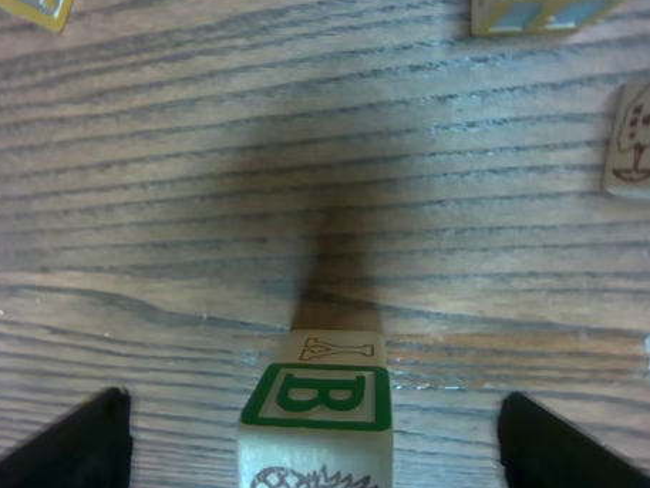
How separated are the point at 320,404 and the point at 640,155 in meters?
0.097

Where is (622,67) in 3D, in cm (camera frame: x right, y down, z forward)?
(8.2, -4.8, 12.5)

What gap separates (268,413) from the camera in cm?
9.0

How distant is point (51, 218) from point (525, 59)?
0.495 ft

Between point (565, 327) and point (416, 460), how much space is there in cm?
6.3

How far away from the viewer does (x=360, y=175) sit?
13.6 centimetres

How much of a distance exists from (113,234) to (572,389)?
0.496 feet

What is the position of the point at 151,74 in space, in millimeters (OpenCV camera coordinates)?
(-52, -50, 137)

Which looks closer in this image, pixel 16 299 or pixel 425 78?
pixel 425 78

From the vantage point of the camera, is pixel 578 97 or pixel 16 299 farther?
pixel 16 299

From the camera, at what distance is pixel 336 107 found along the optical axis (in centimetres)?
13.4

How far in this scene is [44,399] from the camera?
158mm

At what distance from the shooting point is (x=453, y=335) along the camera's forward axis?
0.463 feet

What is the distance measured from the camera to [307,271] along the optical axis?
142mm

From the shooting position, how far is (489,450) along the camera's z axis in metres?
0.146

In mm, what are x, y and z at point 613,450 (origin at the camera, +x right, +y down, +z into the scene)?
(90, 65, 142)

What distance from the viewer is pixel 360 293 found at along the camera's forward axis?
0.465 ft

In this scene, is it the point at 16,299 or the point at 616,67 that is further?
the point at 16,299

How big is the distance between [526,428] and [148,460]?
13.0 cm

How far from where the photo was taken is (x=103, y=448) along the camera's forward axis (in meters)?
0.081
